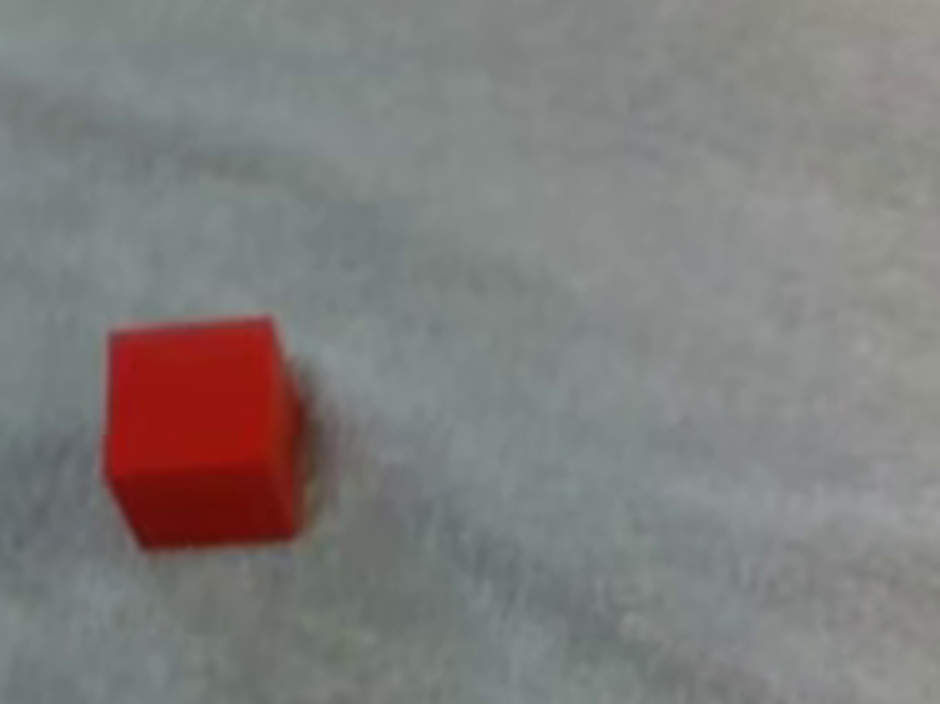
1. How wide is the red cube at (204,396) where the fingers would close on it?
(A) 0.8 cm
(B) 2.5 cm
(C) 4.6 cm
(D) 1.4 cm
C
